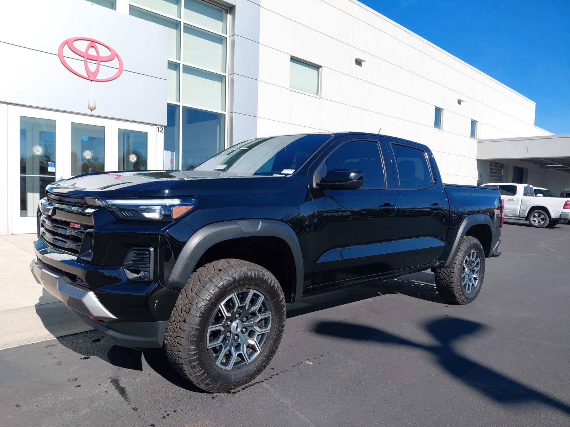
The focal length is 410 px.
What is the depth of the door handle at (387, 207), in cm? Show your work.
Endpoints: (378, 207), (397, 207)
True size ≈ 16.3 cm
Size in pixels = 397 − 378 = 19 px
Distance = focal length × true size ÷ size in pixels = 410 × 16.3 ÷ 19 = 351.7 cm
